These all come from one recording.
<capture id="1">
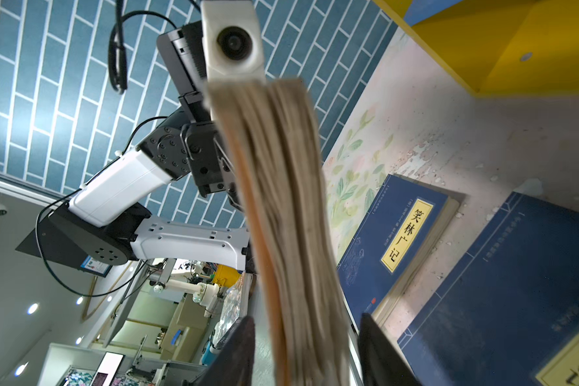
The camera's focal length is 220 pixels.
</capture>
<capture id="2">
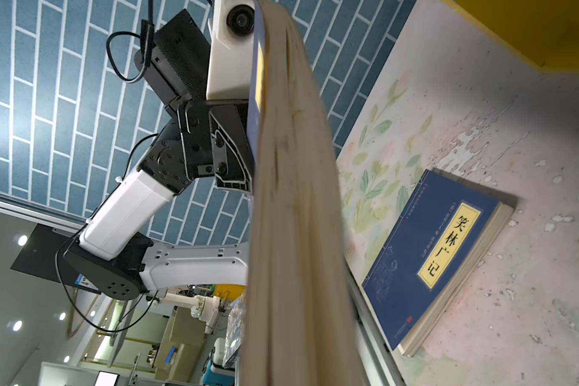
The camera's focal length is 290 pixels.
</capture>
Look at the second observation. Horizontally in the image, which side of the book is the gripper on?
Left
